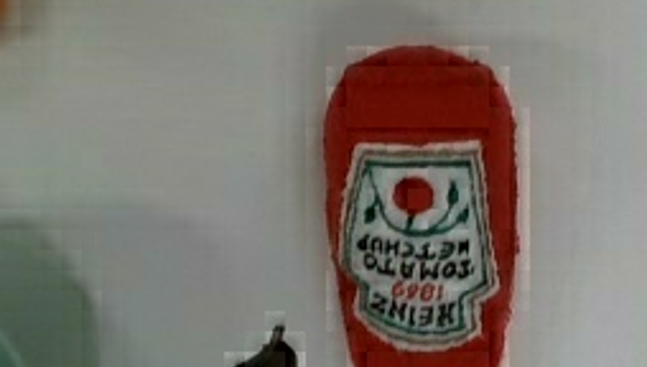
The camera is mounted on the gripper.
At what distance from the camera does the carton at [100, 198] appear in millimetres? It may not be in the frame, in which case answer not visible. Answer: not visible
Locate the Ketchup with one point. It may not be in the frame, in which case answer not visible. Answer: [419, 281]
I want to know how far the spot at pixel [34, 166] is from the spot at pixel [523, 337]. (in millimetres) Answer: 208
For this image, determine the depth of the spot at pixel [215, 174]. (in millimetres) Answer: 325
